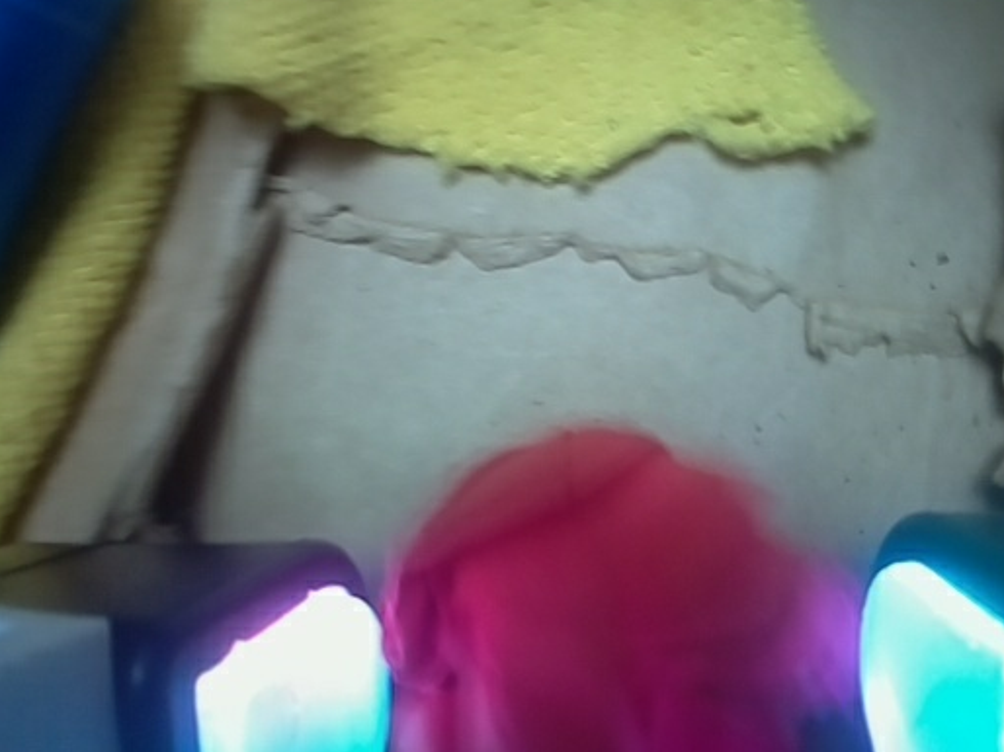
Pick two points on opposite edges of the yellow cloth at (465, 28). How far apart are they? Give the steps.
Real size ≈ 8.2 cm
Opposite edges: (202, 28), (811, 28)
Size in the image = 811 - 202 = 609 px
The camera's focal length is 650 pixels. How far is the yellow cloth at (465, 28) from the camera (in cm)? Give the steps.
Distance from the camera = focal length * real size / size in the image = 650 * 8.2 / 609 = 8.8 cm
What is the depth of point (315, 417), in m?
0.09
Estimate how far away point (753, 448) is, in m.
0.09
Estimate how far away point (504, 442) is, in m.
0.09
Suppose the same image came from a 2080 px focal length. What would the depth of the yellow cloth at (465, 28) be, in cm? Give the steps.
Distance from the camera = focal length * real size / size in the image = 2080 * 8.2 / 609 = 28.0 cm
